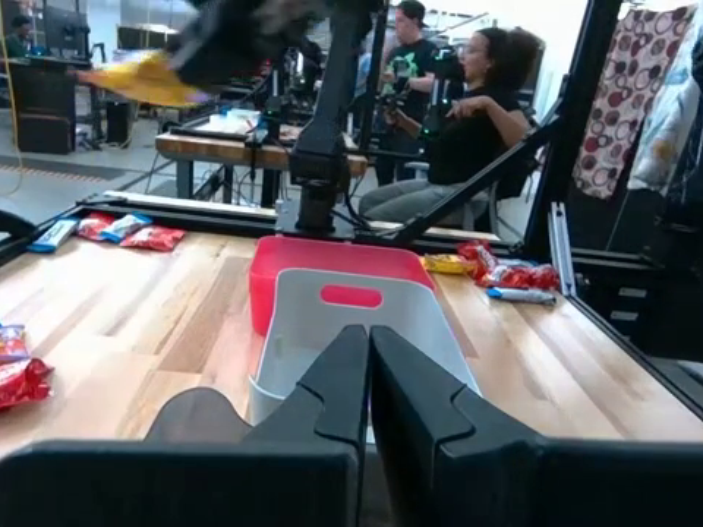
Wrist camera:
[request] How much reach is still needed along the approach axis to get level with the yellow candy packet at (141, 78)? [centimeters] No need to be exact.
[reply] Around 30 cm forward.
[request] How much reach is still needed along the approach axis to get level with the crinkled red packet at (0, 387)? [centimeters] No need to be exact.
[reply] Around 19 cm forward.
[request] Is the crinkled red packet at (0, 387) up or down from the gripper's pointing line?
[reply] Move the gripper down.
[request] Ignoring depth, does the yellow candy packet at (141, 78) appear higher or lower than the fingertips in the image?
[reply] The yellow candy packet at (141, 78) is higher in the image.
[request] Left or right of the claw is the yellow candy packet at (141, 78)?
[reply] Left, no doubt.
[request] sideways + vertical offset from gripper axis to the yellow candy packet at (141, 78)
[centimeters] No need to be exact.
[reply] It's 16 cm left and 7 cm up in the gripper's frame.
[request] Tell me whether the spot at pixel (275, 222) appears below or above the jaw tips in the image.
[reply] The spot at pixel (275, 222) appears above the jaw tips in the image.
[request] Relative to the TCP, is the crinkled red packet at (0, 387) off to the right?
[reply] No
